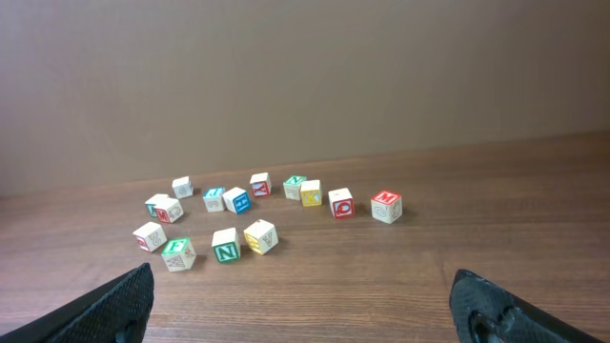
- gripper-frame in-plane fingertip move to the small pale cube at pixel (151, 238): 0.220m to the left, then 0.203m down
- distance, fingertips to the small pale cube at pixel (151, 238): 0.417m
